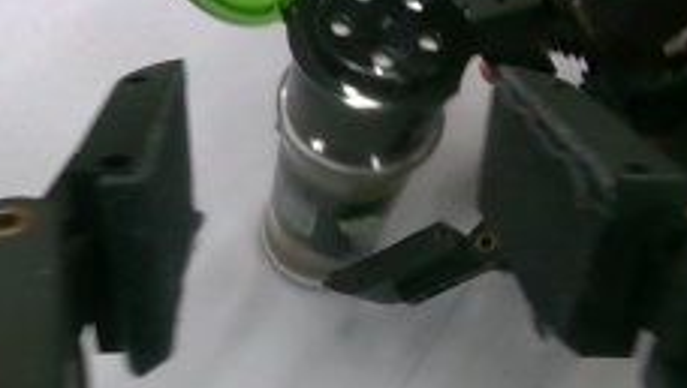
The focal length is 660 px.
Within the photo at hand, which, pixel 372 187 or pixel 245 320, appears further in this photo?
pixel 245 320

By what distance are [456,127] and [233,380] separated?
0.130 meters

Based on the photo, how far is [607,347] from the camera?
0.093m

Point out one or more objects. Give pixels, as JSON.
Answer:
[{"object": "glass spice jar", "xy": [345, 178]}]

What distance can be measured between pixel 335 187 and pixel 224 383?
0.259ft

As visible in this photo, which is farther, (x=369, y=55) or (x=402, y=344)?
(x=402, y=344)

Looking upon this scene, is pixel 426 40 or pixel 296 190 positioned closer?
pixel 426 40

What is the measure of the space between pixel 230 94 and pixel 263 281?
0.258 feet

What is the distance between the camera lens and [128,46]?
25.7cm

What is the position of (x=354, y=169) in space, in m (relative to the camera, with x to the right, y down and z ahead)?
(0.002, -0.006, 0.153)

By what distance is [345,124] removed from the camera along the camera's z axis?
140mm

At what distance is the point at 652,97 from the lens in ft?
0.489

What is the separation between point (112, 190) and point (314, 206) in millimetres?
97

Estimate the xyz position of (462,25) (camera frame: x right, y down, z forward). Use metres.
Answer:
(0.025, -0.037, 0.142)

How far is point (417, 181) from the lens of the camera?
0.810ft

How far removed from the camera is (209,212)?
22.7 centimetres

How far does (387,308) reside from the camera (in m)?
0.220

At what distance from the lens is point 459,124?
0.263 m
